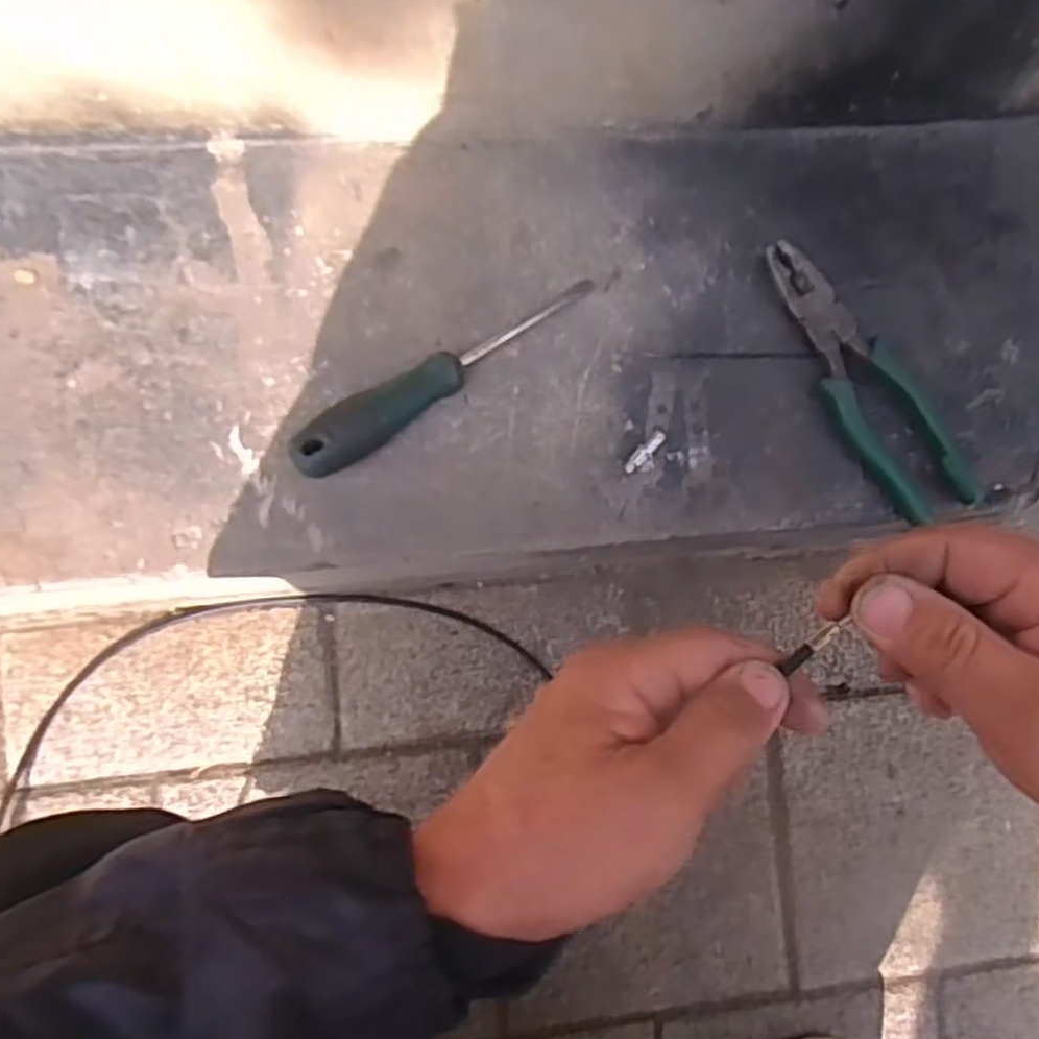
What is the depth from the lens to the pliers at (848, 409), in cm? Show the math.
Edge pixels: (779, 240), (970, 508)
Physical span across the line of sight ≈ 21.2 cm
Span in pixels = √((970 - 779)² + (508 - 240)²) = 329 px
Focal length ≈ 830 px
Depth = focal length · physical span / span in pixels = 830 · 21.2 / 329 = 53.5 cm
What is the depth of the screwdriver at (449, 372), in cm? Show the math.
Edge pixels: (292, 464), (593, 282)
Physical span across the line of sight ≈ 21.0 cm
Span in pixels = √((593 - 292)² + (464 - 282)²) = 352 px
Depth = focal length · physical span / span in pixels = 830 · 21.0 / 352 = 49.5 cm
